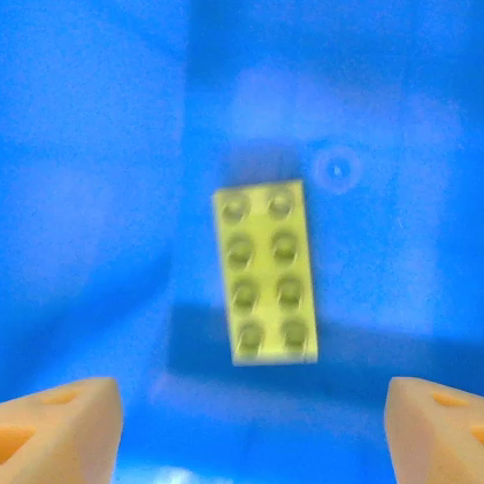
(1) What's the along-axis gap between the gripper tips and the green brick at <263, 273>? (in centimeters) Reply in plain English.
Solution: The forward offset of the green brick at <263, 273> from the gripper's fingertips along the gripper's axis is 7.0cm.
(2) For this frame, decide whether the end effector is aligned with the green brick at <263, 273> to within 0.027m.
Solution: yes
